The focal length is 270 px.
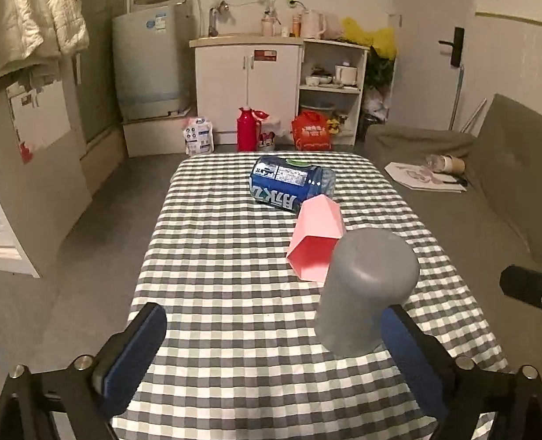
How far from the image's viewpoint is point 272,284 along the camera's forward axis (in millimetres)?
284

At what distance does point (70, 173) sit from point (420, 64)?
2.25 meters

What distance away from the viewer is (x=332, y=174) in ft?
1.20

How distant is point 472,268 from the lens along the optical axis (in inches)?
22.54

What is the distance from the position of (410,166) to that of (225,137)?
1.33m

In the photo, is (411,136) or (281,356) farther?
(411,136)

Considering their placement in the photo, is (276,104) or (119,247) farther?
(276,104)

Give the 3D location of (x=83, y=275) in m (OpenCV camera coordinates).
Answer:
(-0.765, 0.219, 0.894)

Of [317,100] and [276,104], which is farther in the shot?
[317,100]

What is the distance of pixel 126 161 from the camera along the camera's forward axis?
1738 mm

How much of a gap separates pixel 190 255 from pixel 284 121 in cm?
172.8

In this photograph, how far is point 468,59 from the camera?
0.97 m

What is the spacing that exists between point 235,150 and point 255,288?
5.501 feet

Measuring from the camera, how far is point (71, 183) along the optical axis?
1.12m

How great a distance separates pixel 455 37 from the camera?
0.98m

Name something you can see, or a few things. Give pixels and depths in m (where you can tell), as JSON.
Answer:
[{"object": "grey cup", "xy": [364, 289], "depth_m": 0.166}, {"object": "checkered table", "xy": [238, 281], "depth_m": 0.287}, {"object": "pink faceted cup", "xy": [318, 241]}, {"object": "blue-labelled plastic bottle", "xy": [290, 184], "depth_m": 0.355}, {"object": "red flask", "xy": [246, 129], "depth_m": 1.527}]

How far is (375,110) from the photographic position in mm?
2052

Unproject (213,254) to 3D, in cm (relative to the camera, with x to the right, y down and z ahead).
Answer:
(-6.9, 4.1, 31.7)
